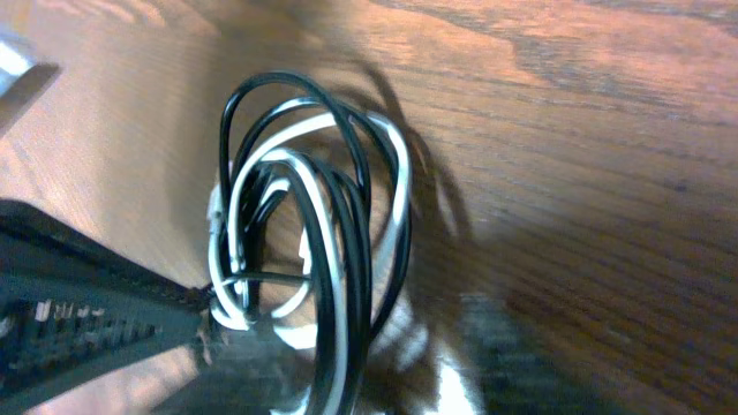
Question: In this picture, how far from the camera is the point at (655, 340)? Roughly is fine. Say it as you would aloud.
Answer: eight centimetres

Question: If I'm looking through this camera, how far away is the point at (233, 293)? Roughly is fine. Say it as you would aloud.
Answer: sixteen centimetres

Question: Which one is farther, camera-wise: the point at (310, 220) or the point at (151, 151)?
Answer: the point at (151, 151)

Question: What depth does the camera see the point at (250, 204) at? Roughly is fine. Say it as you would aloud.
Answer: fifteen centimetres

